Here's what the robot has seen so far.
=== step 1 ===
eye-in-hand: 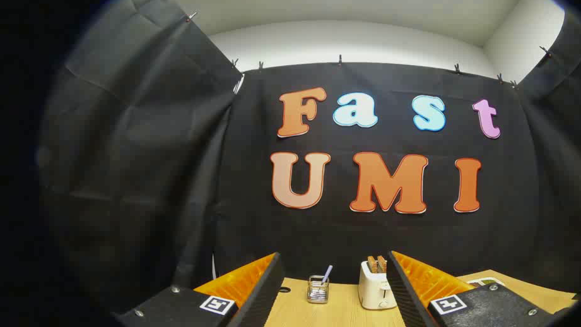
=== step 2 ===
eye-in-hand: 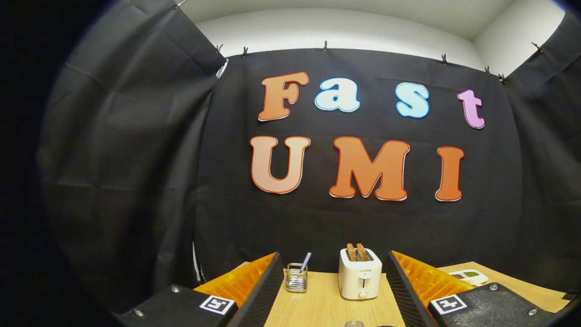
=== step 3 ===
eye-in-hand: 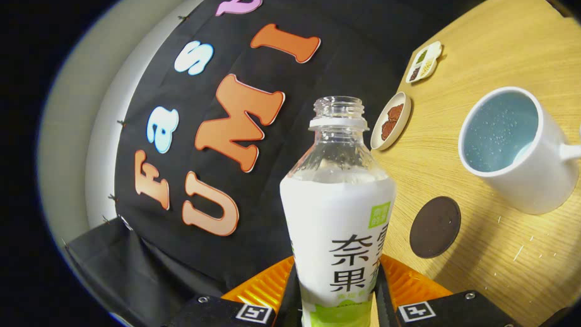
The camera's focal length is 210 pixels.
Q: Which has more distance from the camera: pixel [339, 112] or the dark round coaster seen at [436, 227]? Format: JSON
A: {"value": "dark round coaster seen at [436, 227]"}
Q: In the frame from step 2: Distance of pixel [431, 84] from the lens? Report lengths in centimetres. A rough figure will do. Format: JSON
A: {"value_cm": 89}
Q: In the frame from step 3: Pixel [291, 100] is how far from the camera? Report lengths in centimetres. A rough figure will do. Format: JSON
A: {"value_cm": 74}
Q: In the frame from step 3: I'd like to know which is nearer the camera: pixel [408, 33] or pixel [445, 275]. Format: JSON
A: {"value": "pixel [445, 275]"}
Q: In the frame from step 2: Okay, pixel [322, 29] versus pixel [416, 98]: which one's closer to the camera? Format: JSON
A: {"value": "pixel [416, 98]"}
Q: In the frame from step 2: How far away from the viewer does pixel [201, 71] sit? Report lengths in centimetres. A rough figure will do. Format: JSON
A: {"value_cm": 103}
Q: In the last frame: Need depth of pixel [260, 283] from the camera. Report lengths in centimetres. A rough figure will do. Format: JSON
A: {"value_cm": 10}
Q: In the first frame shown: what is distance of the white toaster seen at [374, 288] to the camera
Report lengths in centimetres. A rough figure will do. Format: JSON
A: {"value_cm": 46}
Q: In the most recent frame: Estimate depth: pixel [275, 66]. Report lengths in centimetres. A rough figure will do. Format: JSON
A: {"value_cm": 73}
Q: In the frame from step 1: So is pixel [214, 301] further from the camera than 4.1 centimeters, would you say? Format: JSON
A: {"value": true}
